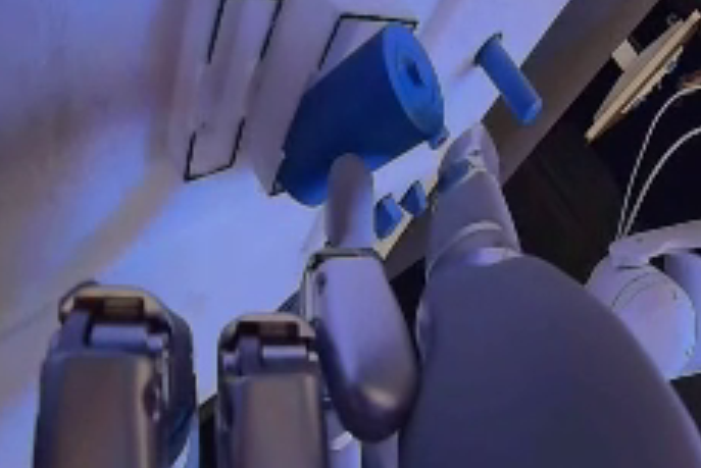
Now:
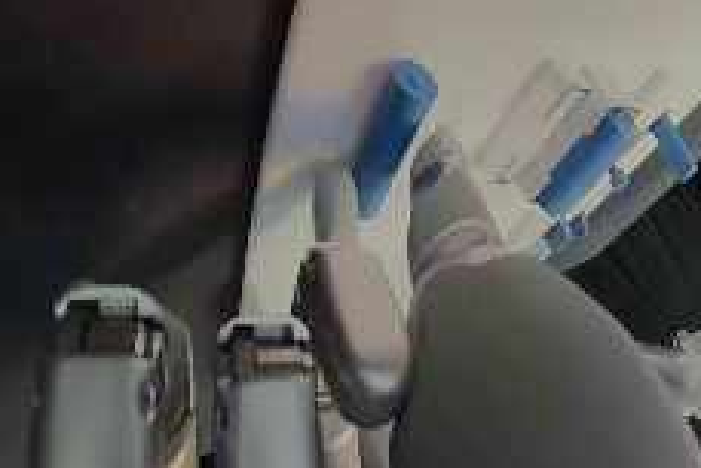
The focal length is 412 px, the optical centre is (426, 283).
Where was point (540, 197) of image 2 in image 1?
[285, 181]
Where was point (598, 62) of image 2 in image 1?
out of view
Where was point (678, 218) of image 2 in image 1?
[562, 166]
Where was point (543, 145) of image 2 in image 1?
[247, 104]
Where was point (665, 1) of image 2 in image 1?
out of view
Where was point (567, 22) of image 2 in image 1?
out of view
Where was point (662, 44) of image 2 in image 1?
out of view
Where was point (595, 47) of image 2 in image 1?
out of view
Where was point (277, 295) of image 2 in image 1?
out of view
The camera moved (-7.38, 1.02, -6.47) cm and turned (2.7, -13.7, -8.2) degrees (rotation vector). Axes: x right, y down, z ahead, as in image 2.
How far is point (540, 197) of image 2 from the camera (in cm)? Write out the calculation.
Same point in image 1: (285, 181)
Lens distortion: too large to triangulate
Depth ≈ 21.7 cm
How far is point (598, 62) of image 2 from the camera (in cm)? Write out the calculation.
Same point in image 1: out of view, so can't triangulate
Depth ≈ 17.5 cm
